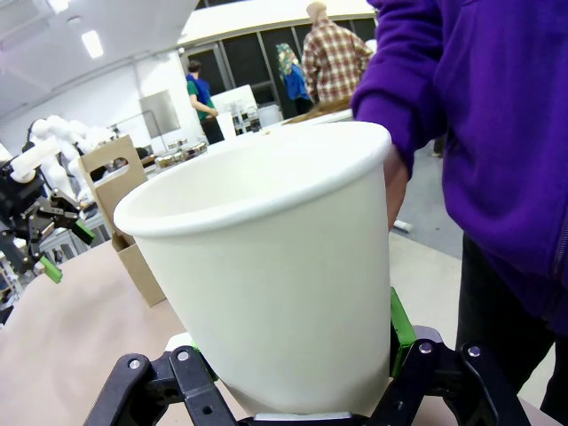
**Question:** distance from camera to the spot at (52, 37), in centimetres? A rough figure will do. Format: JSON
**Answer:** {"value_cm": 252}

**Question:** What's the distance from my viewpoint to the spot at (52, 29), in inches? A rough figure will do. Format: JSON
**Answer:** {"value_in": 92}

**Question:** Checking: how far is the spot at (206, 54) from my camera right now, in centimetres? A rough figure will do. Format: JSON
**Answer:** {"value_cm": 561}

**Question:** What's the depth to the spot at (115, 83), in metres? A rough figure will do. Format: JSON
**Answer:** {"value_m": 5.16}

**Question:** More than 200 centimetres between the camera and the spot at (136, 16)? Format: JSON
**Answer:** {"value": true}

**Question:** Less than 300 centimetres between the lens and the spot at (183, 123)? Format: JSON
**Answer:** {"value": false}

